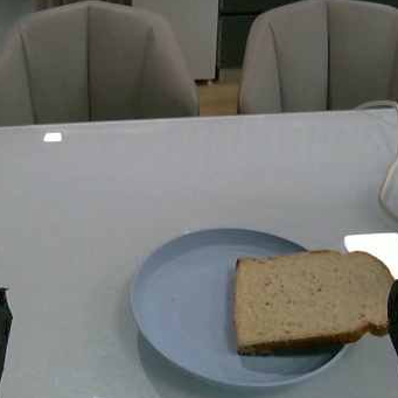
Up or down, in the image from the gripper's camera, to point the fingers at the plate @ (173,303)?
down

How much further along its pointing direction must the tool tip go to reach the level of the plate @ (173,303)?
25 cm

